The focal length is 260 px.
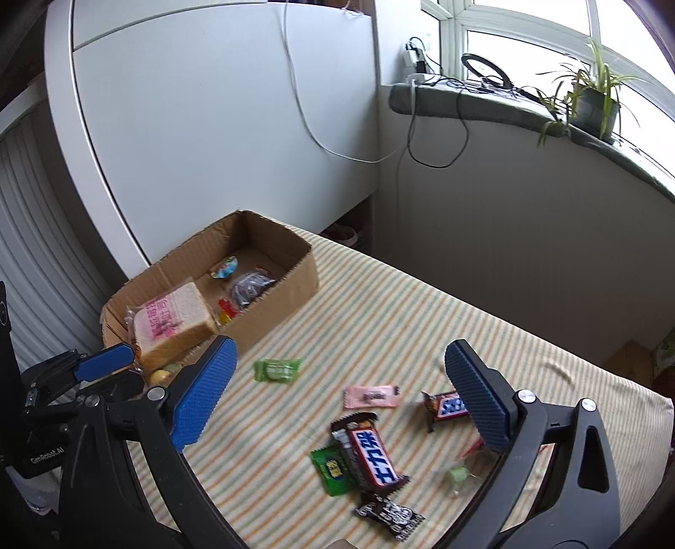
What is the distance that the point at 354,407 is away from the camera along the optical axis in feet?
0.688

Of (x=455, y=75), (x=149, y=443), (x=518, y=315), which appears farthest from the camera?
(x=455, y=75)

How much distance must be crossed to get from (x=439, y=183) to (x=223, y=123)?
512 millimetres

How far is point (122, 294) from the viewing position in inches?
10.14

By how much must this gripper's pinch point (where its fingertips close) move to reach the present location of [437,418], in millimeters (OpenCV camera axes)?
(81, 89, 50)

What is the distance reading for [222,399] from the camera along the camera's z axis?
219 mm

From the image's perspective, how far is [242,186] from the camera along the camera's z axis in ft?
1.322

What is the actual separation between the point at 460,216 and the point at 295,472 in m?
0.642

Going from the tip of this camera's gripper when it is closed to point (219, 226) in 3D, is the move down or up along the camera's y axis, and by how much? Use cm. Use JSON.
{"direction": "up", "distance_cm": 9.5}

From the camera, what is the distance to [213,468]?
0.164m

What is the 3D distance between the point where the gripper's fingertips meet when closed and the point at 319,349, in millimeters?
140

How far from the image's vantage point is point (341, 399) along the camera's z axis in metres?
0.218

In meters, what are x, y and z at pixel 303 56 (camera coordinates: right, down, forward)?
(-0.065, -0.386, 0.359)

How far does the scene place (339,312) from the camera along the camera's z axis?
0.955 ft

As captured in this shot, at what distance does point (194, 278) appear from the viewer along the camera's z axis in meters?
0.342

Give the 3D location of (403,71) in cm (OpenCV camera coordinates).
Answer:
(18.7, -56.3, 57.8)

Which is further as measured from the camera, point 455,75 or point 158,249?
point 455,75

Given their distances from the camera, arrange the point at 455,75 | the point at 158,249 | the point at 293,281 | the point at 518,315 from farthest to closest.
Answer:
the point at 455,75 > the point at 518,315 > the point at 158,249 > the point at 293,281

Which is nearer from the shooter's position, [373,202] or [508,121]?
[508,121]

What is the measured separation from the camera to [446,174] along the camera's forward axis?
57.5cm

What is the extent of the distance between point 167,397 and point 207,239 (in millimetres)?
319

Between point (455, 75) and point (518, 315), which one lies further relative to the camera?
point (455, 75)

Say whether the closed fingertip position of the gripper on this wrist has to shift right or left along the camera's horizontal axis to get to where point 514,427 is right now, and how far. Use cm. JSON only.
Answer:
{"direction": "right", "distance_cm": 5.1}

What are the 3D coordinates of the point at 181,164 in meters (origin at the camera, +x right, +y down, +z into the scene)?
(-0.223, -0.145, 0.300)

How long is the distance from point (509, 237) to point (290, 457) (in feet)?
2.090

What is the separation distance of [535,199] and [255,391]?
633 mm

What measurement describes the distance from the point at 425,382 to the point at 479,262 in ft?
1.757
